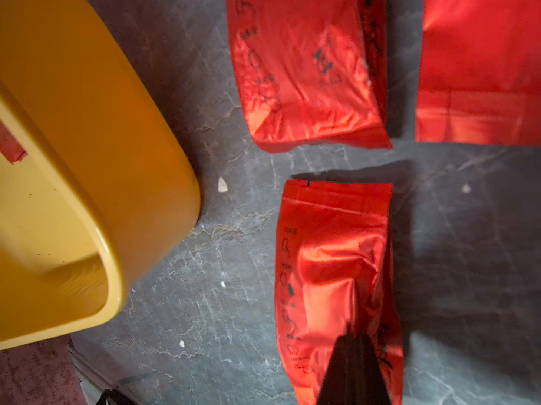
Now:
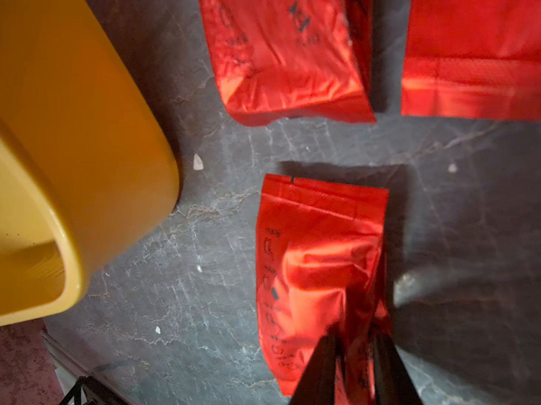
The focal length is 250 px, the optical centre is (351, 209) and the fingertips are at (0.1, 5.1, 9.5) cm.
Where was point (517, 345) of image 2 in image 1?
[536, 356]
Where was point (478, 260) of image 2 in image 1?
[494, 275]
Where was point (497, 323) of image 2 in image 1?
[515, 335]
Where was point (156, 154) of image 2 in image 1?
[181, 175]
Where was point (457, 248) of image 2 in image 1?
[473, 264]
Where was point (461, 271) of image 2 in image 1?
[478, 285]
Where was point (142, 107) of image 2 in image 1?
[167, 134]
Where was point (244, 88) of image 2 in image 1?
[270, 121]
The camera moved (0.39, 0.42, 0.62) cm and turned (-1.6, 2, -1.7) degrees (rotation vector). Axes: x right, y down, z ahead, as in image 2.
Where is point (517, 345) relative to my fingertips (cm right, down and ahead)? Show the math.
Match in image 1: (536, 356)
Lens distortion: small
Corrected for the turn = (536, 356) rotated by (1.6, -2, 1.7) degrees = (516, 348)
Disparity in y = 348 - 345 = 3 px, too small to triangulate
Depth ≈ 7.8 cm
Right of the camera ≈ 5.2 cm
Down from the camera ≈ 4.0 cm
From the fingertips = (right, down, depth) - fingertips = (5.2, 4.0, 7.8) - (0.1, 5.1, 9.5) = (5.1, -1.1, -1.7) cm
Would closing now pinch that exact spot? no
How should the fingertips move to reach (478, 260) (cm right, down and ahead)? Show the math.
Match in image 1: (494, 275)
Lens distortion: small, but non-square pixels can throw off triangulation
Depth ≈ 7.8 cm
Right of the camera = (x - centre x) · depth / focal length = (478 - 351) · 7.8 / 250 = 4.0 cm
Down from the camera = (y - centre y) · depth / focal length = (260 - 209) · 7.8 / 250 = 1.6 cm
From the fingertips = (right, down, depth) - fingertips = (4.0, 1.6, 7.8) - (0.1, 5.1, 9.5) = (3.9, -3.5, -1.7) cm
Would closing now pinch that exact spot? no
